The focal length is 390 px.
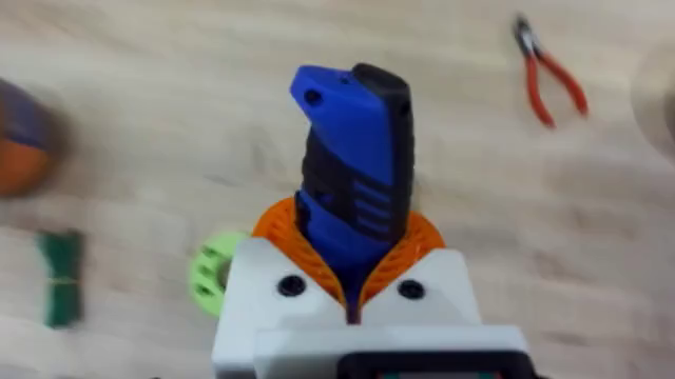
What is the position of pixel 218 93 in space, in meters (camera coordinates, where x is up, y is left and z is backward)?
(0.109, 0.148, -0.462)

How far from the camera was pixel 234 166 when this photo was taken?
0.448m

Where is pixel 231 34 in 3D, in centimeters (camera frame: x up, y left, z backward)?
(18.4, 13.6, -47.2)

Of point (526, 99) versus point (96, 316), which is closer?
point (96, 316)

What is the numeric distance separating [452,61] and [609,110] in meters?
0.195

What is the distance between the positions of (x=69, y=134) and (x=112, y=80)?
81 mm

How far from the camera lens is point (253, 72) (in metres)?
0.466

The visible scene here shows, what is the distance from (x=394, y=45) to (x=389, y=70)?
0.106 feet

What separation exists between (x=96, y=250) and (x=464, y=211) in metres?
0.417

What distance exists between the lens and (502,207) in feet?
1.447

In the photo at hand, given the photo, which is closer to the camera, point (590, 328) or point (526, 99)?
point (590, 328)

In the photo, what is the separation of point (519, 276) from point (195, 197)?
1.228ft

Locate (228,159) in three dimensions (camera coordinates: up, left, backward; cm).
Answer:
(2.8, 13.3, -44.9)

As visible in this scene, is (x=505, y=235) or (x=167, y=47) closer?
(x=505, y=235)

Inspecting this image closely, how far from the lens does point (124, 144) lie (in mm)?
451

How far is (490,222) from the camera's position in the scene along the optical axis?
1.437 ft

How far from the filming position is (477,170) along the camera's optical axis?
1.472 feet

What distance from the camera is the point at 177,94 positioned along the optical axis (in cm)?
46.1

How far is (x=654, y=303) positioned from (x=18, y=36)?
80.1cm

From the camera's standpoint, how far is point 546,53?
471 mm

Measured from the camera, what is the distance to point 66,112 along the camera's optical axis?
45.7 cm
